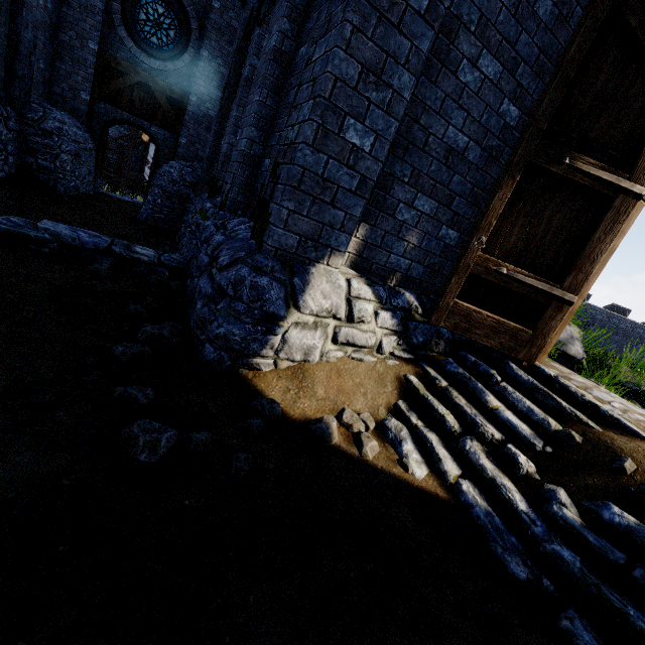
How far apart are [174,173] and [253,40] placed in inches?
198

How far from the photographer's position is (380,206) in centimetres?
364

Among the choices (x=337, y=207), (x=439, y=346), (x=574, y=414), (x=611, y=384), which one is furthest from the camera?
(x=611, y=384)

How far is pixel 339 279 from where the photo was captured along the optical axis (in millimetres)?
3475

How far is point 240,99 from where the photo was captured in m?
6.55

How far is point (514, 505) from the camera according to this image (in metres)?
2.56

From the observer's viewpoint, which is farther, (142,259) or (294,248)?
(142,259)

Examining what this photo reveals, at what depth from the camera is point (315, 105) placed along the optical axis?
8.91 feet

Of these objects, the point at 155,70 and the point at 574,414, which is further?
the point at 155,70

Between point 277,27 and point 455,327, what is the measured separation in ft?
16.3

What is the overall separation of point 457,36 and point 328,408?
3870mm

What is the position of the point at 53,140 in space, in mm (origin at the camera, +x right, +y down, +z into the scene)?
(-7313, -4953, 8781)

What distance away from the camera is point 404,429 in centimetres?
318

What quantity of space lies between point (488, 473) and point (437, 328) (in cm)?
186

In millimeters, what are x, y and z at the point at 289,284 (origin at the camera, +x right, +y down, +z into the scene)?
(-315, -364, 3104)

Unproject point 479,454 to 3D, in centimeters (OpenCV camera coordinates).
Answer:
(144, 121, 296)

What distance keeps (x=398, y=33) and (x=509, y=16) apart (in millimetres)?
1582

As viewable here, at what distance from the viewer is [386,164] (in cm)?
346

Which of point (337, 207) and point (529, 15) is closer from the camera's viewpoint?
point (337, 207)

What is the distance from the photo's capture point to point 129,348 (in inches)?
106

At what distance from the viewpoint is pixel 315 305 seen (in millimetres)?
3172

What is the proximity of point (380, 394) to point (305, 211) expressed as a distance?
2.06 m

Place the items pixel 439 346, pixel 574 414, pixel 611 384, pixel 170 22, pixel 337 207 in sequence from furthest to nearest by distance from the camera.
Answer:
pixel 170 22
pixel 611 384
pixel 439 346
pixel 574 414
pixel 337 207
